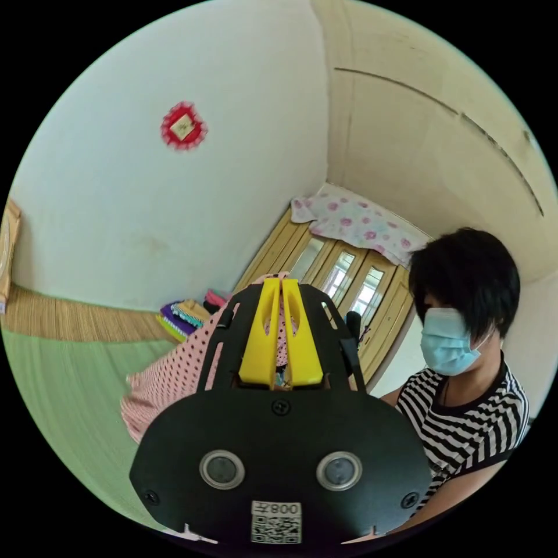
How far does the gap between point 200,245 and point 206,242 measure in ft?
0.202

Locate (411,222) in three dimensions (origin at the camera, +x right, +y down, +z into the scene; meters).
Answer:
(2.154, -1.021, 2.085)

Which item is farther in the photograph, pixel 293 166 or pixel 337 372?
pixel 293 166

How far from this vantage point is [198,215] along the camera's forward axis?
96.0 cm

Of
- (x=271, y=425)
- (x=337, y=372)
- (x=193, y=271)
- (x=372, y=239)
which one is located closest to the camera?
(x=271, y=425)

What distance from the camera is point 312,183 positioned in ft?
6.870

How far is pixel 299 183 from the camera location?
5.941ft

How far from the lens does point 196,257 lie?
3.750 feet

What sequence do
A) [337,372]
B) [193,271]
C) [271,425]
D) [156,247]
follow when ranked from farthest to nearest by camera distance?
[193,271] > [156,247] > [337,372] > [271,425]

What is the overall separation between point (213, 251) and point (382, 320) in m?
1.855

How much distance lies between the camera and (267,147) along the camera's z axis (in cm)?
106.5

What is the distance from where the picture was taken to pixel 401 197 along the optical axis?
6.022ft

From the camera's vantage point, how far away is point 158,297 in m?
0.960

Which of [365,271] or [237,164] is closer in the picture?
[237,164]

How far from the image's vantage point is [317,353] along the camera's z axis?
0.233 feet

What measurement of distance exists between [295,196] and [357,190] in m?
1.185

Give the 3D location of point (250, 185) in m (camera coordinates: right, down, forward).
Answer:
(-0.257, -0.823, 1.197)

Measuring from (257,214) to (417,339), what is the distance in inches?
89.11

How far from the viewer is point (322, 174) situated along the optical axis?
2180 mm

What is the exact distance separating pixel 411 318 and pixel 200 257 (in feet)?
7.436

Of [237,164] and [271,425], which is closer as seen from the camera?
[271,425]

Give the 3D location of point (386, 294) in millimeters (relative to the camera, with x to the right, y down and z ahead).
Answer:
(1174, 107, 1618)

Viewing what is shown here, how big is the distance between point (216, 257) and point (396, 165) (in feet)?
7.931
